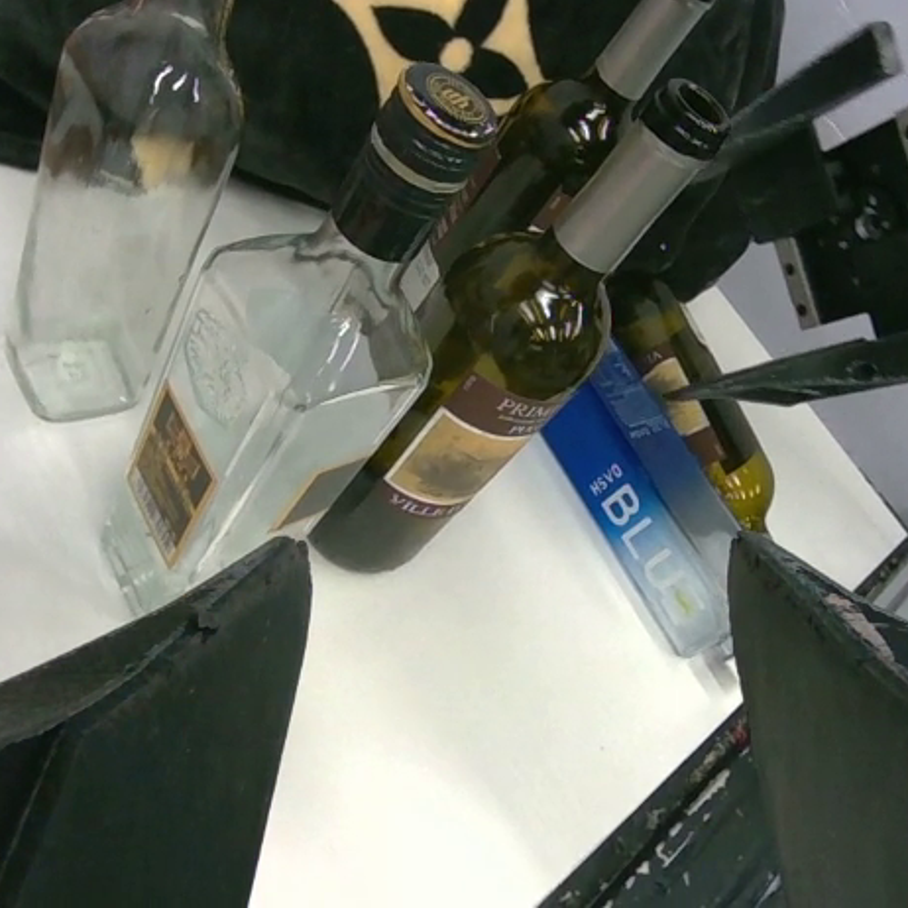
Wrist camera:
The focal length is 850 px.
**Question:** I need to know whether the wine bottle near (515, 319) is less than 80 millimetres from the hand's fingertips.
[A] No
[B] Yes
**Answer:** A

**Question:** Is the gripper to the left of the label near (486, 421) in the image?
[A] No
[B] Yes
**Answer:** A

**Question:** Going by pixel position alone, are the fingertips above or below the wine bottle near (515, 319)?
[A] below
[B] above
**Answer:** A

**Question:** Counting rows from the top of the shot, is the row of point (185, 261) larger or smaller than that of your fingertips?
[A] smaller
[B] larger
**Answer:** A

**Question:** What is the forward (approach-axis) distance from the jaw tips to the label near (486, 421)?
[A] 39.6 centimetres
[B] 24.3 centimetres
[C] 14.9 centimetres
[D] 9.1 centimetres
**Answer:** C

